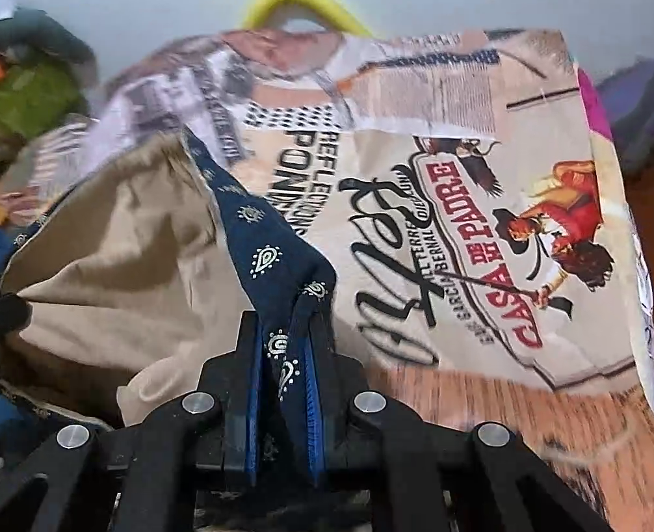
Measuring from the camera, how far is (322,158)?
46.9 centimetres

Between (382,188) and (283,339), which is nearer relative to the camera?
(283,339)

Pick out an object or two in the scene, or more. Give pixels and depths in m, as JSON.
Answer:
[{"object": "bed", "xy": [514, 200], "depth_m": 0.415}]

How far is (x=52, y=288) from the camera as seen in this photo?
169mm

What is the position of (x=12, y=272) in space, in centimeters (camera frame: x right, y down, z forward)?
(-17.0, 0.8, 16.9)

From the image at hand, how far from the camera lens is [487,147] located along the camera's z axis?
0.45 meters

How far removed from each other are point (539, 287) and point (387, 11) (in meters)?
1.07

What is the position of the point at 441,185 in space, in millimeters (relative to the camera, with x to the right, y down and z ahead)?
(133, -89, 439)

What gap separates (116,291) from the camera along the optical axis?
0.588 ft

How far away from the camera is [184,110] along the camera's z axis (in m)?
0.49

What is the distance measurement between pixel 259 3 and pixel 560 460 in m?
1.32

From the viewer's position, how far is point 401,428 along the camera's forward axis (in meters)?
0.07

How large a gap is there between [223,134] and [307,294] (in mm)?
434

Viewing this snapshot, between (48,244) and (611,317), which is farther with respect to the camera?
(611,317)

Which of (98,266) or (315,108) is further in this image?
(315,108)

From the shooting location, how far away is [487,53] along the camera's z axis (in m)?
0.47

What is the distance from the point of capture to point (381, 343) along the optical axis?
26.8 cm

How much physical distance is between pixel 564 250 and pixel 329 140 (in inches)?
11.95
